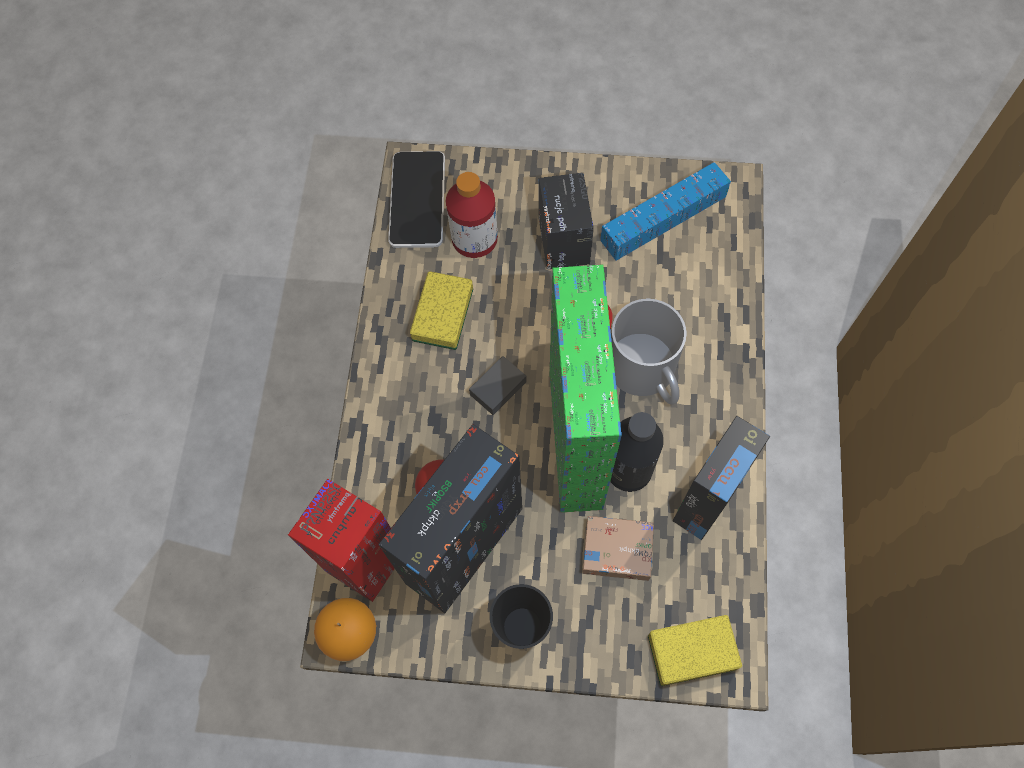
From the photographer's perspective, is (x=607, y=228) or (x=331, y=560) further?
(x=607, y=228)

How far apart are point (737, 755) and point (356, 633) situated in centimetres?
88.3

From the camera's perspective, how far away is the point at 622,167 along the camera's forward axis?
139.3 cm

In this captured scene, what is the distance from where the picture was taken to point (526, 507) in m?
1.21

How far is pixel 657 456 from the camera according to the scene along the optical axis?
3.631ft

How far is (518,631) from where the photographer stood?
3.759ft

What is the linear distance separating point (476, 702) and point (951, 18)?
6.155 feet

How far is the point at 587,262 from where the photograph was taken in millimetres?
1328

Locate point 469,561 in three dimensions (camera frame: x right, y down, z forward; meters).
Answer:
(-0.049, 0.203, 1.102)

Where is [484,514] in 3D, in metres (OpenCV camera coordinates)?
(-0.029, 0.138, 1.023)

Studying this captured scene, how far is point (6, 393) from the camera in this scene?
77.13 inches

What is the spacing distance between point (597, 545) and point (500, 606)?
14.2 centimetres

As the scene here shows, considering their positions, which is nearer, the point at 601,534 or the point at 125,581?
the point at 601,534

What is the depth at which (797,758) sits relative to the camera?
1664 mm

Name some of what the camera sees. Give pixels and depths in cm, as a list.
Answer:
- cup (521, 616): 115.2 cm

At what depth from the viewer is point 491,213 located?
1.26m

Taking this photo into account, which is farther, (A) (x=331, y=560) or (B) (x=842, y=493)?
(B) (x=842, y=493)

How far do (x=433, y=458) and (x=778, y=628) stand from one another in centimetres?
85.1
